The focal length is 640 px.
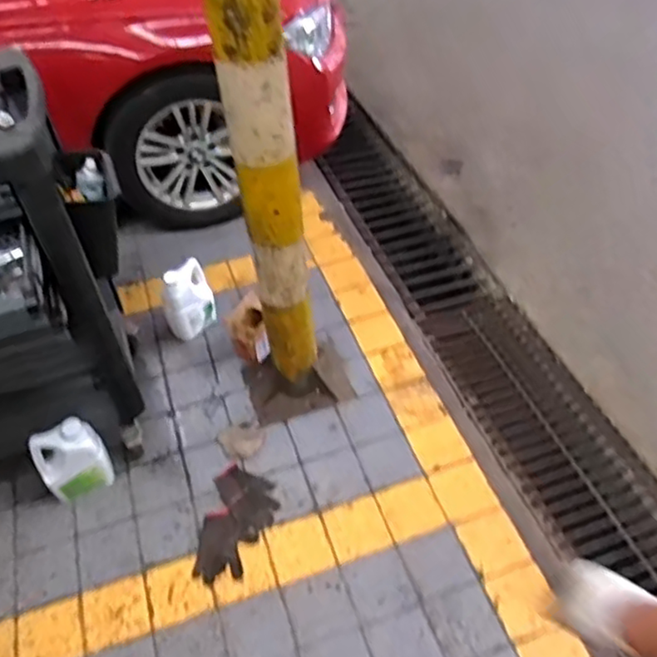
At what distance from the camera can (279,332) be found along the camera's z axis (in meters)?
1.732

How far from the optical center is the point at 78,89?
2037 mm

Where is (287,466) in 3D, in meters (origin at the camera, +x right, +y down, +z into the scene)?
(-0.112, 0.378, 1.737)

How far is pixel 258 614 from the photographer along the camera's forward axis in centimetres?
148.4

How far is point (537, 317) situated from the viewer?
2135 mm

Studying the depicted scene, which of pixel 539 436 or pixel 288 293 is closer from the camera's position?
pixel 288 293

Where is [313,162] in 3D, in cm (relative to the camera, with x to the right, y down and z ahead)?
(-6.6, -70.9, 271.7)

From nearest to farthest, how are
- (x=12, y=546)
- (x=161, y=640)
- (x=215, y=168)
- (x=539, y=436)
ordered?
(x=161, y=640), (x=12, y=546), (x=539, y=436), (x=215, y=168)

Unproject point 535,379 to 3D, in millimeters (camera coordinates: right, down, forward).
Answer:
(639, 158, 1959)

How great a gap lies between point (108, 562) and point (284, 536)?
44.0 cm

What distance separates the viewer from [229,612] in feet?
4.874

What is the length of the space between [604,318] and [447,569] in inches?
38.44

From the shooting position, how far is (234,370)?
6.402 ft

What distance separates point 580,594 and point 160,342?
5.507 ft

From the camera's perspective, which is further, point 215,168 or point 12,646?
point 215,168

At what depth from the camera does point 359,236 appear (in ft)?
7.941

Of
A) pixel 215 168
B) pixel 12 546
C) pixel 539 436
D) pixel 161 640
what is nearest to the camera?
pixel 161 640

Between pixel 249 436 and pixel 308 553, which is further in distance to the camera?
pixel 249 436

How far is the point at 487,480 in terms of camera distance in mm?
1708

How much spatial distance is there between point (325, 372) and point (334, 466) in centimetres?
30.4

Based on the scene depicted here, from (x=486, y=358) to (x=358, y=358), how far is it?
0.409 m

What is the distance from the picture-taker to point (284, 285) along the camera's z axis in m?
1.574

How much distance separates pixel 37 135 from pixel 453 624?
136.1 centimetres
